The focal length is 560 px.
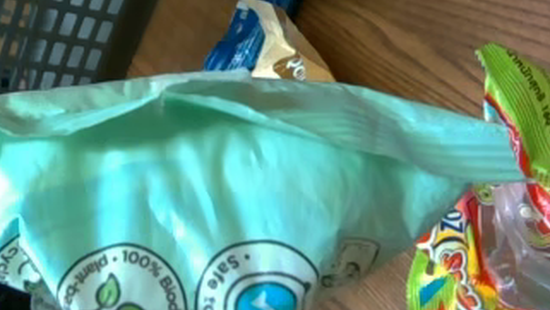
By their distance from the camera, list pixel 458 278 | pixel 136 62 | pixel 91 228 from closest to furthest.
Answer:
pixel 91 228 → pixel 458 278 → pixel 136 62

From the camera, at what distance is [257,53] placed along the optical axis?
1.442ft

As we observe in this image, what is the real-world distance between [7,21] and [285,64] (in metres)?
0.31

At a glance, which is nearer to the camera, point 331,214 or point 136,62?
point 331,214

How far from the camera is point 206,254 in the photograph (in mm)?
69

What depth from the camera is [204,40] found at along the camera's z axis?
0.54m

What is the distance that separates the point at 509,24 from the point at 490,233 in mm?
126

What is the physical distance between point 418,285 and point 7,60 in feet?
1.47

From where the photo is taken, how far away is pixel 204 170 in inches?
2.90

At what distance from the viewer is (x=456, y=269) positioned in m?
0.28

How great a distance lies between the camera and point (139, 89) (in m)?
0.08

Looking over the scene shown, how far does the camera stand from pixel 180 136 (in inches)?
2.99

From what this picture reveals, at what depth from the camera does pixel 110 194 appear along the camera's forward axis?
70mm

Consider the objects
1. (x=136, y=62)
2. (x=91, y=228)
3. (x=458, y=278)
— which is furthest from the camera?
(x=136, y=62)

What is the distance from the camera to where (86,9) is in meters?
0.57

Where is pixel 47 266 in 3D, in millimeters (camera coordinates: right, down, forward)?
(-28, 14, 66)

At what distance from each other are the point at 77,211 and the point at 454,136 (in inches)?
2.32

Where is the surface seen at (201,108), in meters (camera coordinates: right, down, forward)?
(-0.011, -0.007, 0.080)

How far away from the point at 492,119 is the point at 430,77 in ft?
0.30

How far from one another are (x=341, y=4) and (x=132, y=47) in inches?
12.12

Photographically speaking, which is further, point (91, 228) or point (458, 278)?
point (458, 278)

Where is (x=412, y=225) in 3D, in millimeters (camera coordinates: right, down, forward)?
(19, 10, 85)

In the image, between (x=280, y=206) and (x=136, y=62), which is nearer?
(x=280, y=206)
